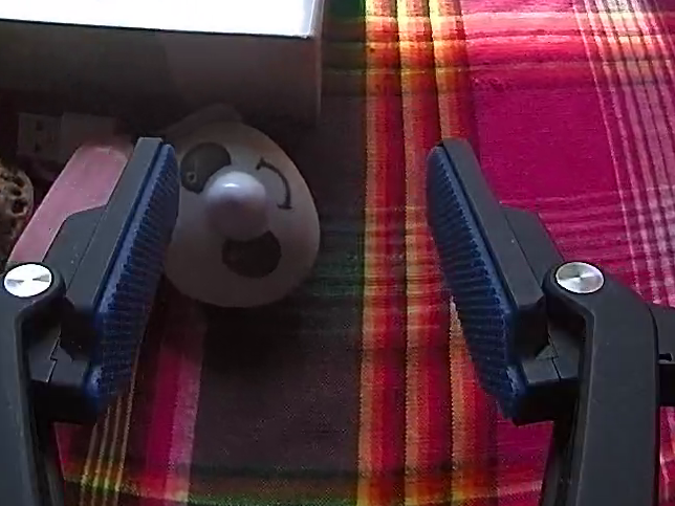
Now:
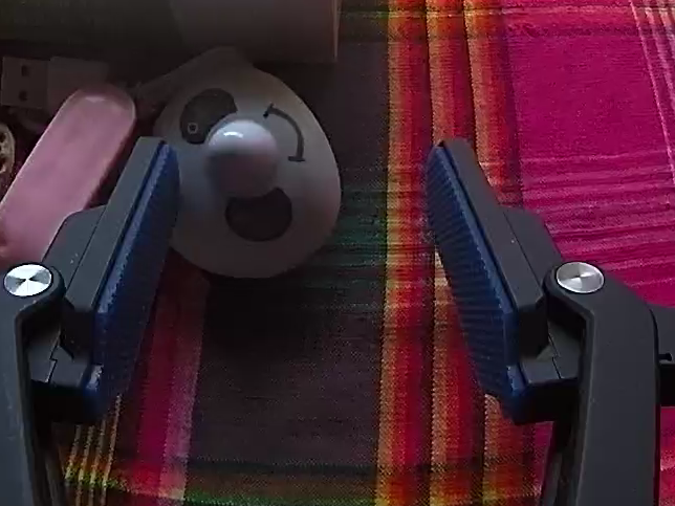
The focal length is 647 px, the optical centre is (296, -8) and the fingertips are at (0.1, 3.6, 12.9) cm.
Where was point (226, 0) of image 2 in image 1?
[220, 63]
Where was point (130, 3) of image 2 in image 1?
[132, 64]
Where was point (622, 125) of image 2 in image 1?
[578, 169]
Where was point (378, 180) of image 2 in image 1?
[356, 221]
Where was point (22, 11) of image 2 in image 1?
[31, 66]
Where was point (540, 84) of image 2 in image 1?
[503, 134]
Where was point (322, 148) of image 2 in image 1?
[305, 197]
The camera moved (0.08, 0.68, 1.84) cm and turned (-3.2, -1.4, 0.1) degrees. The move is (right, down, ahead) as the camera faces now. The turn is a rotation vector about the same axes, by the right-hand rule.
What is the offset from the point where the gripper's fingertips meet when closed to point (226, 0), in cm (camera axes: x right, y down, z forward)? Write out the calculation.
Same point in image 1: (220, 63)
Lens distortion: small
With the camera's turn undone = (220, 63) rotated by (3.2, 1.4, -0.1) degrees = (236, 27)
Shift in y = 27 - 0 = 27 px
Pixels from centre = 27 - (-8) = 35 px
Depth = (focal length * move down - pixels from centre * move ahead) / shift = (647 * 0.68 - 35 * 1.84) / 27 = (439.96 - 64.4) / 27 = 375.56 / 27 = 13.9 cm
Right of the camera = (x - centre x) * depth / focal length = (226 - 296) * 13.9 / 647 = -1.5 cm
Down from the camera = (y - centre y) * depth / focal length = (0 - (-8)) * 13.9 / 647 = 0.2 cm
Offset = (right, down, depth) - fingertips = (-1.5, 0.2, 13.9) - (0.1, 3.6, 12.9) = (-1.6, -3.4, 1.0) cm
Between the fingers? no
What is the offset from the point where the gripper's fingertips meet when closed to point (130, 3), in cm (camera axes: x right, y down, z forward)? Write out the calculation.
Same point in image 1: (132, 64)
Lens distortion: small
With the camera's turn undone = (132, 64) rotated by (3.2, 1.4, -0.1) degrees = (150, 28)
Shift in y = 28 - 3 = 25 px
Pixels from centre = 28 - (-8) = 36 px
Depth = (focal length * move down - pixels from centre * move ahead) / shift = (647 * 0.68 - 36 * 1.84) / 25 = (439.96 - 66.24) / 25 = 373.72 / 25 = 14.9 cm
Right of the camera = (x - centre x) * depth / focal length = (130 - 296) * 14.9 / 647 = -3.8 cm
Down from the camera = (y - centre y) * depth / focal length = (3 - (-8)) * 14.9 / 647 = 0.3 cm
Offset = (right, down, depth) - fingertips = (-3.8, 0.3, 14.9) - (0.1, 3.6, 12.9) = (-3.9, -3.3, 2.0) cm
Between the fingers? no
